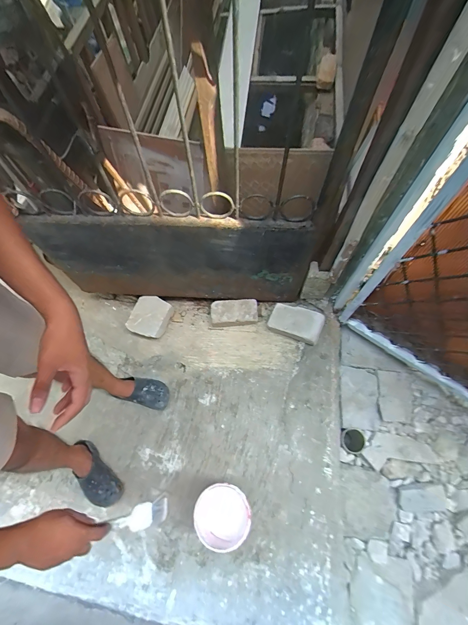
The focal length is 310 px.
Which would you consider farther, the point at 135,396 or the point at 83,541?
the point at 135,396

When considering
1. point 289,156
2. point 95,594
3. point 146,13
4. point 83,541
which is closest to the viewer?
point 83,541

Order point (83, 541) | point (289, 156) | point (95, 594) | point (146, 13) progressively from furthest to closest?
point (146, 13), point (95, 594), point (289, 156), point (83, 541)

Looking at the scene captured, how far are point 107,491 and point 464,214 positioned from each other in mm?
1277

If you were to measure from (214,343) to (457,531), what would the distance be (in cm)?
105.0

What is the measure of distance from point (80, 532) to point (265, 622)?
2.364ft

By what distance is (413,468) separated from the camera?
3.616 feet

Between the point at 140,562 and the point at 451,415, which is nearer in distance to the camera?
the point at 140,562

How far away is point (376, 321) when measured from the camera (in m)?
1.11

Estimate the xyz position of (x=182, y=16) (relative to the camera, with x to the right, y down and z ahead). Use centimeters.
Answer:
(-10.1, -58.2, 60.4)

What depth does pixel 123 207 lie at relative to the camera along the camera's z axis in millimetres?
864

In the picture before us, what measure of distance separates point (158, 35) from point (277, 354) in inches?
50.65

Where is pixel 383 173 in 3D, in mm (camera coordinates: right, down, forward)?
(328, -303, 672)

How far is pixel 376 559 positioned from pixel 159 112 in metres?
1.75

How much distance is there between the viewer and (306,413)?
1.11 metres

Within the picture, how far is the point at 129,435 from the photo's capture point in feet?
3.81

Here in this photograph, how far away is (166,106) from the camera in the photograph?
1.16 metres

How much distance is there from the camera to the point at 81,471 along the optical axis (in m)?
1.05

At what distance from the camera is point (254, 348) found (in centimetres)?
125.2

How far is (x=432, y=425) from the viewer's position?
3.794ft

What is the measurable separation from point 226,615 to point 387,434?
77.6 centimetres

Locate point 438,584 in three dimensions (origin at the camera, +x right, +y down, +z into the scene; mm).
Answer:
(635, 846, 953)

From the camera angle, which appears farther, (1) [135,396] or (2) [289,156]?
(1) [135,396]
